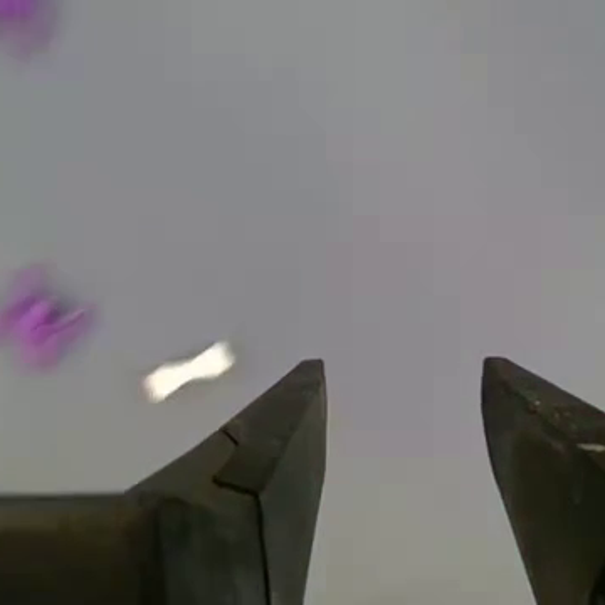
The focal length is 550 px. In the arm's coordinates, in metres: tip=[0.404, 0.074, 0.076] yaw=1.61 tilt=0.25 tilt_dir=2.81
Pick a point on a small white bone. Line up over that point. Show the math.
Small white bone: at (202, 368)
Going straight down, the gripper lands at: (362, 327)
Offset right in the image: about -0.054 m
Offset up in the image: about -0.013 m
Image right, in the arm's axes = (cos(yaw), sin(yaw)) = (cos(1.61), sin(1.61)) = (-0.039, 0.999)
Image up, in the arm's axes = (-sin(yaw), cos(yaw)) = (-0.999, -0.039)
Move = offset right * image right + offset up * image up = -0.054 * (-0.039, 0.999) + (-0.013) * (-0.999, -0.039) = (0.015, -0.053) m
New position = tip + move = (0.404, 0.074) + (0.015, -0.053) = (0.419, 0.021) m
Length of the move = sqrt(0.015^2 + (-0.053)^2) = 0.055 m
Already lined up (within 0.02 m)? 0.055 >= 0.02, so no
